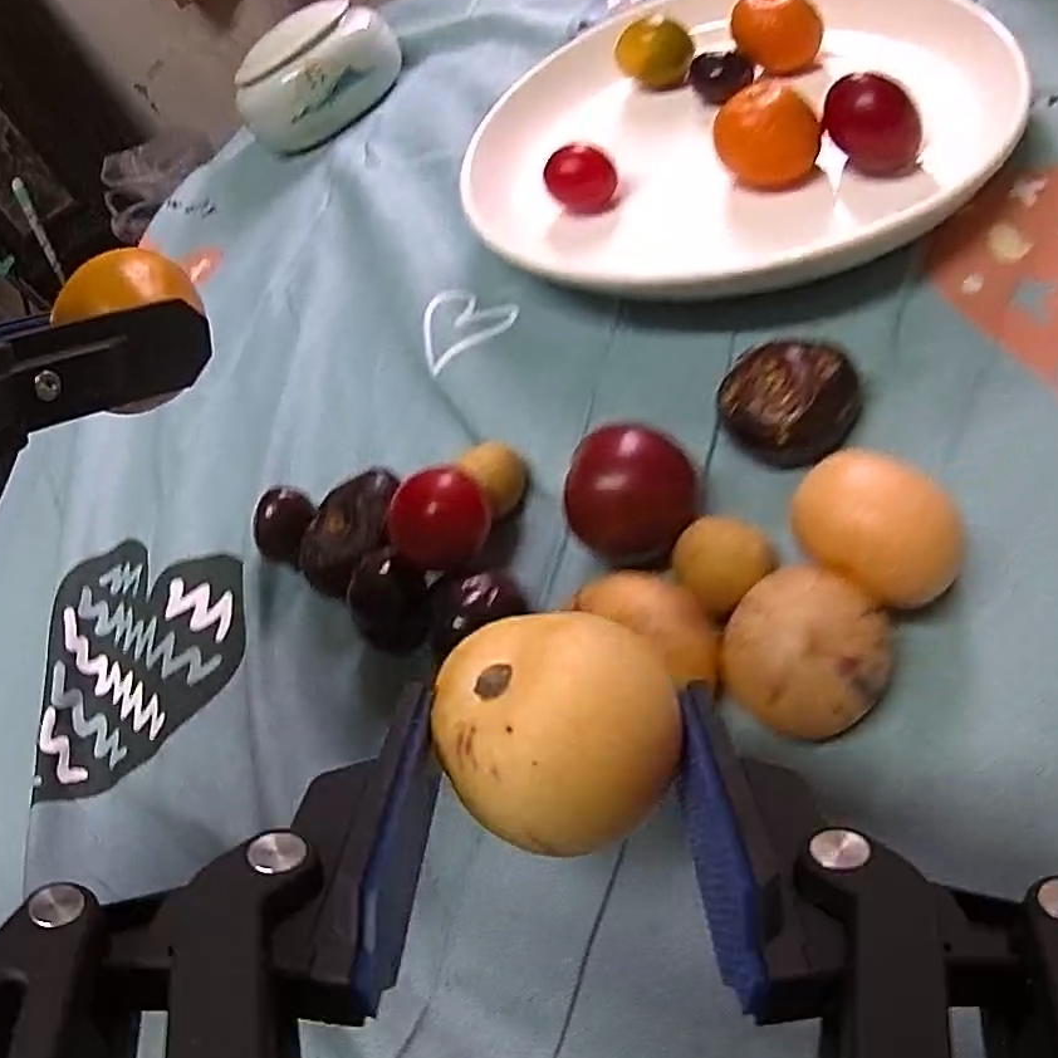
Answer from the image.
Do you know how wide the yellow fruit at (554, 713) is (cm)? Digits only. 3.4
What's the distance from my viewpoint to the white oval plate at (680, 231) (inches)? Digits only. 11.4
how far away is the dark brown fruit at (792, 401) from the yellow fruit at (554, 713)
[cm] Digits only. 14.1
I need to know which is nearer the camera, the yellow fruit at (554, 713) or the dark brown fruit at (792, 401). yellow fruit
